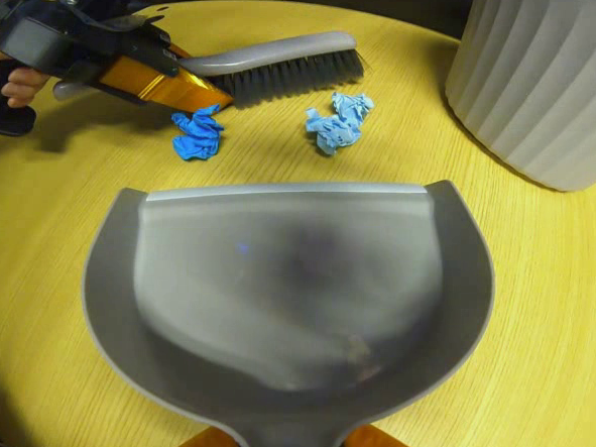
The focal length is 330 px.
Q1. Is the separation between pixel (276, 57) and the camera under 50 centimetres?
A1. yes

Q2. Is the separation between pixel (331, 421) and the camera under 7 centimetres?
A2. no

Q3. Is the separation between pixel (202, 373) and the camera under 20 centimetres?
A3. yes

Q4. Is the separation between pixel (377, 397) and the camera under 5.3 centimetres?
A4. no

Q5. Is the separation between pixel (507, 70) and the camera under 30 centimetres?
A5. yes

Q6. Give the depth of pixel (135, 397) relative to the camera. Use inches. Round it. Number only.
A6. 6

